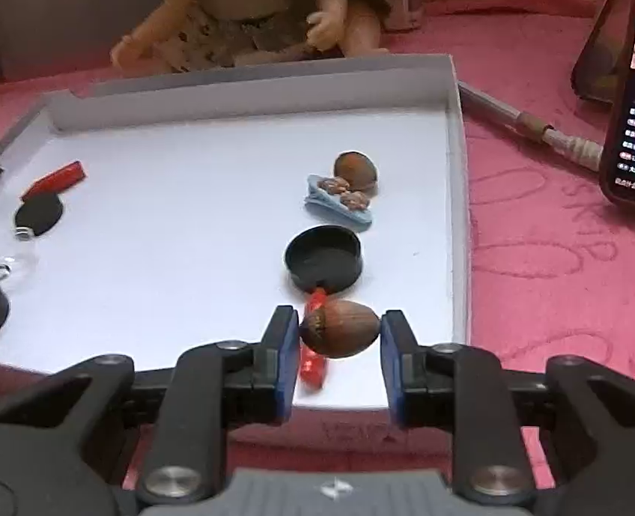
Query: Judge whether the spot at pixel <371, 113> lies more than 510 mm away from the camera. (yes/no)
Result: No
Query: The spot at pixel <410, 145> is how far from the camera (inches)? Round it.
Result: The camera is 12 in from the spot at pixel <410, 145>.
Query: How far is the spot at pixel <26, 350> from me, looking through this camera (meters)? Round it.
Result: It's 0.25 m away.
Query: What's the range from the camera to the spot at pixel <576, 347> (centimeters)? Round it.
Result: It's roughly 20 cm from the lens.
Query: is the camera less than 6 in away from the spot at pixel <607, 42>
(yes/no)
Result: No
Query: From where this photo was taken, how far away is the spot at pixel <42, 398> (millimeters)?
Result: I'd estimate 79 mm.
